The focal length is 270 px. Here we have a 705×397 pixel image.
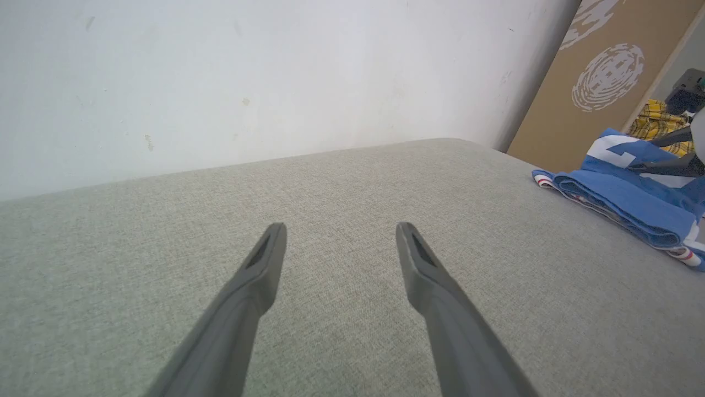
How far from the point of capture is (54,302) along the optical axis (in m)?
0.115

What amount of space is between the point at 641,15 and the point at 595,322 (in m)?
0.816

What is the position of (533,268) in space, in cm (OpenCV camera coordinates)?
(14.4, 4.7, 21.0)

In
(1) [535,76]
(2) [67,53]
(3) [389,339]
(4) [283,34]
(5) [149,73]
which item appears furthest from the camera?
(1) [535,76]

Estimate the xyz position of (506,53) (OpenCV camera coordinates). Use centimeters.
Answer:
(40.3, -40.9, 68.5)

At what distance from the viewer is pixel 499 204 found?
29.8 centimetres

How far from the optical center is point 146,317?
11.9cm

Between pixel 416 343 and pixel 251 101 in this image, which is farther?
pixel 251 101

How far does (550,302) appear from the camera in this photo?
0.181m

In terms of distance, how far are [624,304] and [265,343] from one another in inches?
10.00

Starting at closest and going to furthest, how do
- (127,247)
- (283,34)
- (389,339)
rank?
(389,339), (127,247), (283,34)

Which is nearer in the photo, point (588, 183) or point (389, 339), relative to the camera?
point (389, 339)

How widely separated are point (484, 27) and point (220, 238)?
2.306ft

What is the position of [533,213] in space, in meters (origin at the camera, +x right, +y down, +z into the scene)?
(0.200, 0.004, 0.292)

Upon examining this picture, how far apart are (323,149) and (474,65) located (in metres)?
0.436

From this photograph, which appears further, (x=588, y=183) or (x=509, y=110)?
(x=509, y=110)

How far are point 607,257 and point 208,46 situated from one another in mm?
477

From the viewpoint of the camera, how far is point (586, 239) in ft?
0.856

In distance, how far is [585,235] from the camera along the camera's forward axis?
268 mm

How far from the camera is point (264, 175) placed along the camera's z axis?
10.29 inches

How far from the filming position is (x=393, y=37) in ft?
1.504

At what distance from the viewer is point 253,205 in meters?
0.209

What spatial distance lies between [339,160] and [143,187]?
0.635ft
